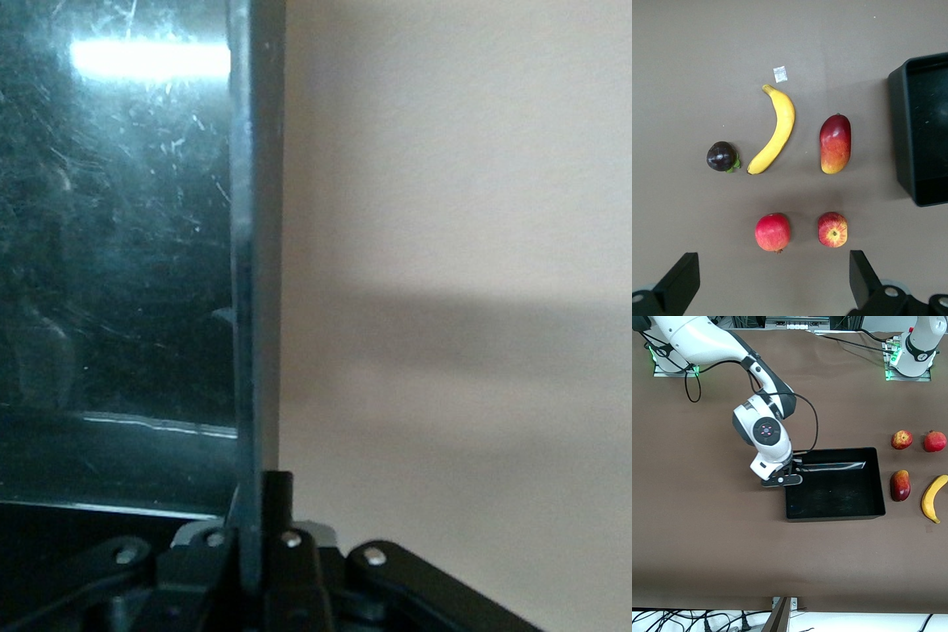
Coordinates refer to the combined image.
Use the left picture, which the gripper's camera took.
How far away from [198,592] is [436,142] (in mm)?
177

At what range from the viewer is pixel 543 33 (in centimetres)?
19.2

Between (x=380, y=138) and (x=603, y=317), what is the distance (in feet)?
0.384

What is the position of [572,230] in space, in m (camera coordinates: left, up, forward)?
(-0.102, 0.034, 0.205)

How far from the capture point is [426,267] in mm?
212

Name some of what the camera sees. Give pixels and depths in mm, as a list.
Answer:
- box wall (249, 263): 94 mm

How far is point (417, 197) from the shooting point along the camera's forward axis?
0.207m

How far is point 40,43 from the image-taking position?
0.545ft

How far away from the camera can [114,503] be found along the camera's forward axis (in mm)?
210

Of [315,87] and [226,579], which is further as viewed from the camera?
[315,87]

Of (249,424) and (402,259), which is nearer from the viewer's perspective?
(249,424)

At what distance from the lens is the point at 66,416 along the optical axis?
204 millimetres

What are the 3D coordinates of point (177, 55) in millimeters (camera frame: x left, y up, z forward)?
(46, 85, 165)

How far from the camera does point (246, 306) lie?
9.6cm

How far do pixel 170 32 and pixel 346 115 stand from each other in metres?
0.073

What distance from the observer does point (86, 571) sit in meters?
0.104

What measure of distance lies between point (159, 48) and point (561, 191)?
6.20 inches

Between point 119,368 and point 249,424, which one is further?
point 119,368
